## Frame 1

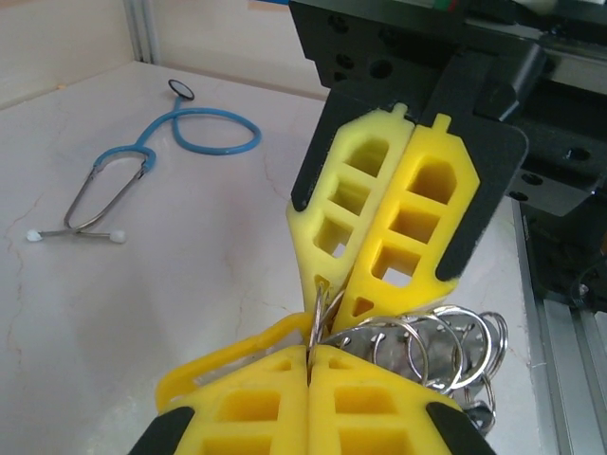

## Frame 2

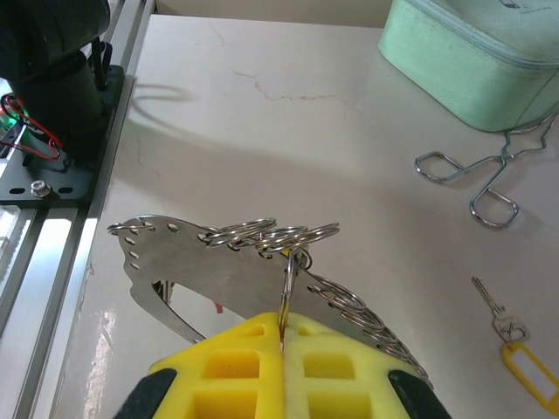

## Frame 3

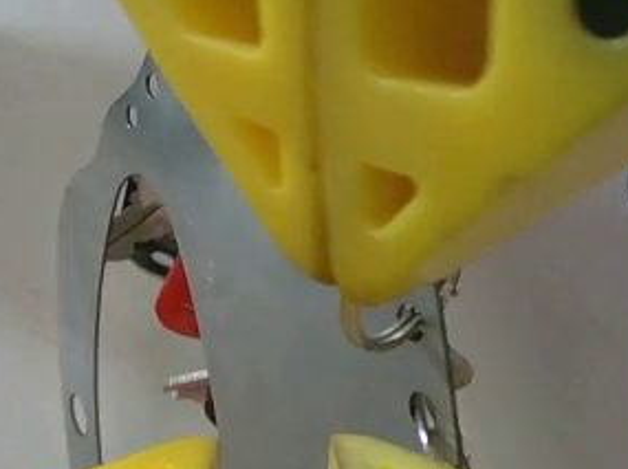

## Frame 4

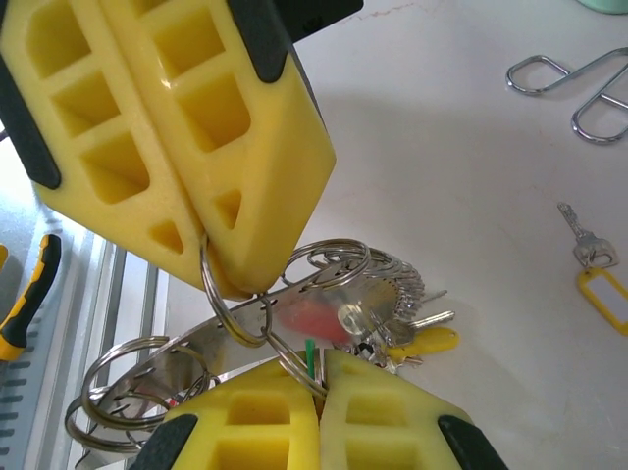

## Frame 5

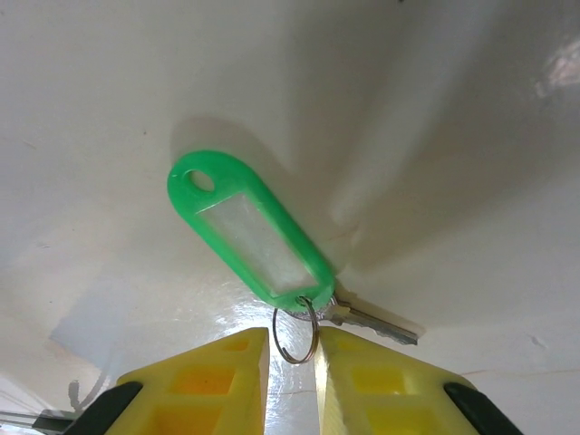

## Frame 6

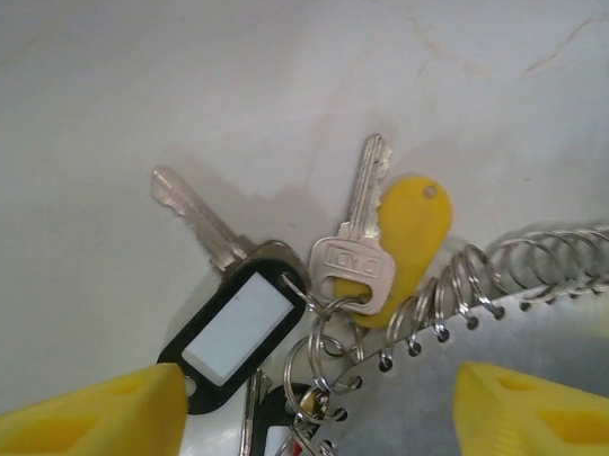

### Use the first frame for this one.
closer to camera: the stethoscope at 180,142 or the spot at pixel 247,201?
spot at pixel 247,201

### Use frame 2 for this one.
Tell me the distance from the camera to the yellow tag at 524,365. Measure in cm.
23.0

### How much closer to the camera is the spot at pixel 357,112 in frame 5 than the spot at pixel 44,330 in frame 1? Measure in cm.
21.4

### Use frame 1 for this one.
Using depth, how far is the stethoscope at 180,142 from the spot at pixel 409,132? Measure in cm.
44.9

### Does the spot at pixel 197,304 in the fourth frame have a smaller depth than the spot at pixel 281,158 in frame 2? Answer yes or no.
yes

